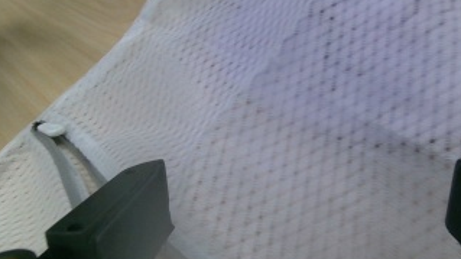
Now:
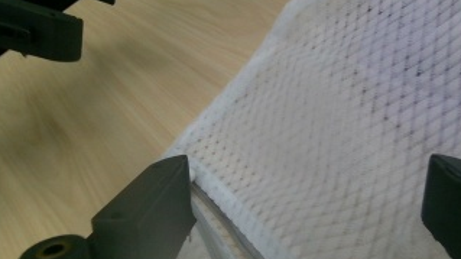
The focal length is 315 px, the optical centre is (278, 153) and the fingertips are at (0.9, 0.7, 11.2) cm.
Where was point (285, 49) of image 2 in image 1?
[150, 30]
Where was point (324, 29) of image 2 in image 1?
[179, 14]
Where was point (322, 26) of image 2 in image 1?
[178, 12]
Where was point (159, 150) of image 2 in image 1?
[35, 114]
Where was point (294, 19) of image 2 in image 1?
[156, 6]
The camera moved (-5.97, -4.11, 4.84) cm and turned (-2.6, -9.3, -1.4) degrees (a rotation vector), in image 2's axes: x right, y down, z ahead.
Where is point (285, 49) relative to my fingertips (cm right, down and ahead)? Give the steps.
Same point in image 1: (150, 30)
Lens distortion: small
Corrected for the turn = (150, 30) rotated by (2.6, 9.3, 1.4) degrees = (208, 17)
Disparity in x = 208 − 285 = -77 px
Pixels from centre = 208 − 278 = -70 px
Depth = (focal length × move right − pixels from centre × move ahead) / disparity = (315 × (-5.97) − (-70) × 4.84) / (-77) = (-1880.55 − (-338.8)) / (-77) = -1541.75 / (-77) = 20.0 cm
Right of the camera = (x − centre x) × depth / focal length = (285 − 278) × 20.0 / 315 = 0.4 cm
Down from the camera = (y − centre y) × depth / focal length = (49 − 153) × 20.0 / 315 = -6.6 cm
Offset = (right, down, depth) − fingertips = (0.4, -6.6, 20.0) − (0.9, 0.7, 11.2) = (-0.5, -7.3, 8.8) cm
Between the fingers? no
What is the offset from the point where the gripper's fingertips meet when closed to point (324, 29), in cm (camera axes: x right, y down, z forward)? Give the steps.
Same point in image 1: (179, 14)
Lens distortion: small
Corrected for the turn = (179, 14) rotated by (2.6, 9.3, 1.4) degrees = (235, 0)
Disparity in x = 235 − 324 = -89 px
Pixels from centre = 235 − 278 = -43 px
Depth = (focal length × move right − pixels from centre × move ahead) / disparity = (315 × (-5.97) − (-43) × 4.84) / (-89) = (-1880.55 − (-208.12)) / (-89) = -1672.43 / (-89) = 18.8 cm
Right of the camera = (x − centre x) × depth / focal length = (324 − 278) × 18.8 / 315 = 2.7 cm
Down from the camera = (y − centre y) × depth / focal length = (29 − 153) × 18.8 / 315 = -7.4 cm
Offset = (right, down, depth) − fingertips = (2.7, -7.4, 18.8) − (0.9, 0.7, 11.2) = (1.8, -8.1, 7.6) cm
Between the fingers? no
